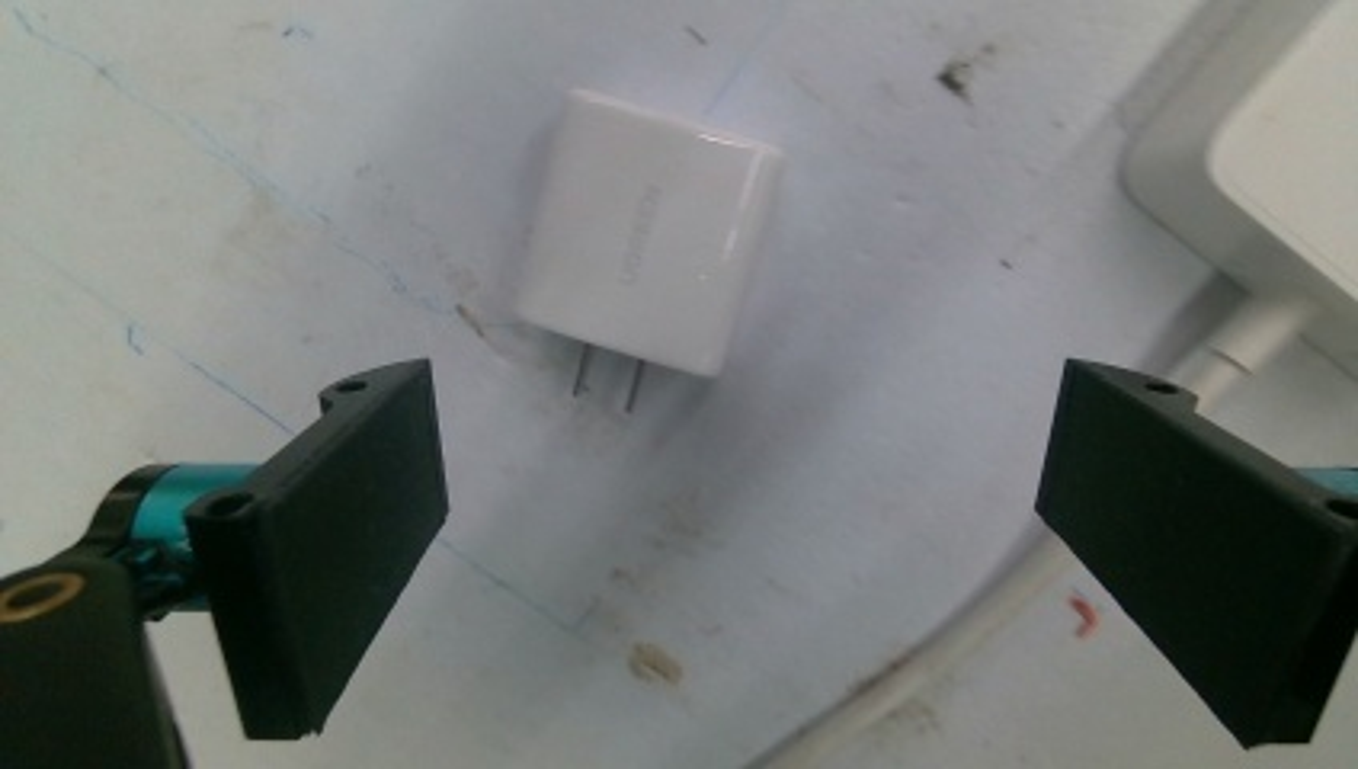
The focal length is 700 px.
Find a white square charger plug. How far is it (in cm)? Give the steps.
Pixel: (648, 251)
Endpoints: (609, 351), (679, 121)
Apparent size = sqrt((679 - 609)^2 + (351 - 121)^2) = 240 px
Real size: about 4.8 cm
Distance from the camera = focal length * real size / apparent size = 700 * 4.8 / 240 = 14.0 cm
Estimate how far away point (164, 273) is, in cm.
18.1
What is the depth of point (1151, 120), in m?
0.150
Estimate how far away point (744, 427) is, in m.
0.173
